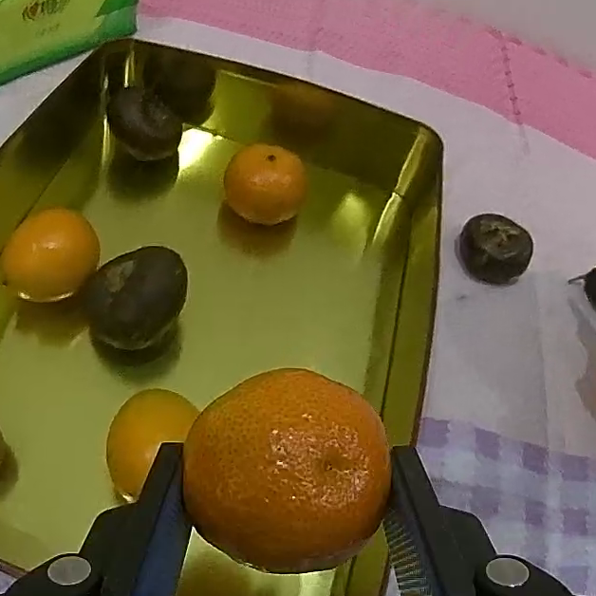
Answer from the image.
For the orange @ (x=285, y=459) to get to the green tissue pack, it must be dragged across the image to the left.
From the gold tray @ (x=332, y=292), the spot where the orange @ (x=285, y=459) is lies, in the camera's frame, 2.1 cm left, 3.2 cm down and 16.6 cm back.
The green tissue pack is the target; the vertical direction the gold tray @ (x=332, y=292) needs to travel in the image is up.
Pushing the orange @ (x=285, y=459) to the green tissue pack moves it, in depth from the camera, farther
